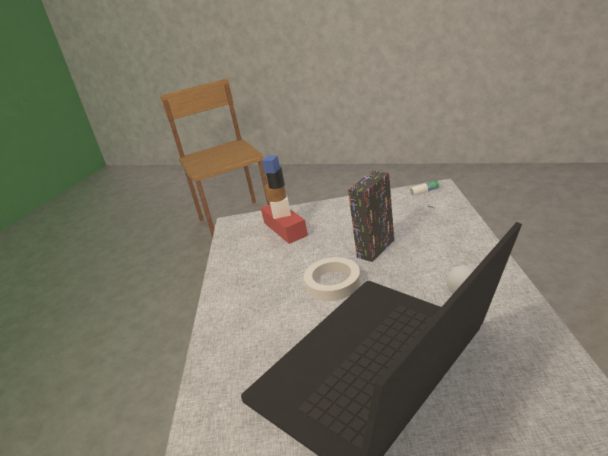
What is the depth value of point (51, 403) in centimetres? 201.9 cm
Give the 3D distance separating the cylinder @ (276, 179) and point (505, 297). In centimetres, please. 52.4 cm
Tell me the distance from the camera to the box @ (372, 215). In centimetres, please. 94.3 cm
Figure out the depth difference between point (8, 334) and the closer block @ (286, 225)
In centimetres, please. 140.8 cm
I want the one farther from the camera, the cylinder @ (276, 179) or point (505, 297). The cylinder @ (276, 179)
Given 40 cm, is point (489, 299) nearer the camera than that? Nope
